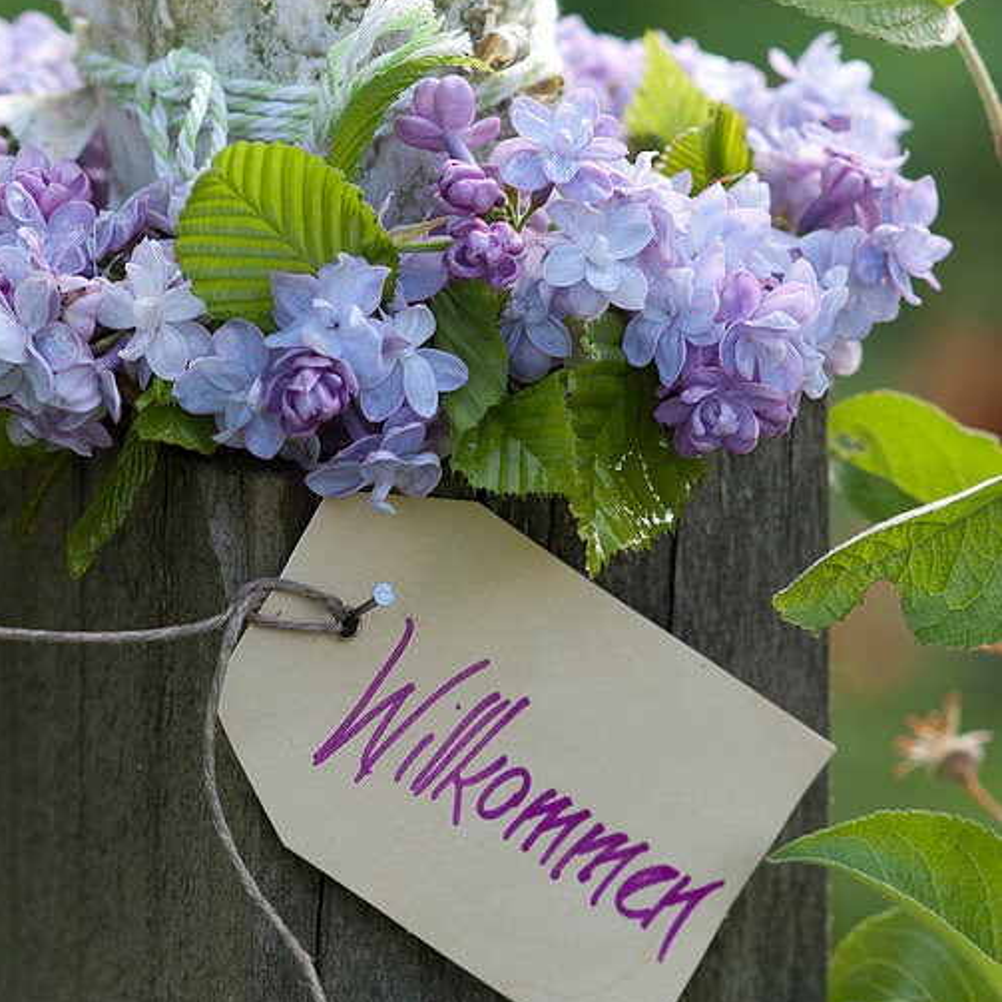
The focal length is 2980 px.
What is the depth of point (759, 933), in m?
0.51
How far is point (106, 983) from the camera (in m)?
0.51
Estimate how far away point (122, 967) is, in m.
0.50
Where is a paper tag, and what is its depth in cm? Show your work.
Location: (516, 765)
Edges: (269, 598), (722, 919)
Size in the image = √((722 − 269)² + (919 − 598)²) = 555 px
True size ≈ 8.8 cm
Depth = focal length × true size / size in the image = 2980 × 8.8 / 555 = 47.3 cm
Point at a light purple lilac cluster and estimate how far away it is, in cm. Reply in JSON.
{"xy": [349, 327], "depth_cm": 43.4}
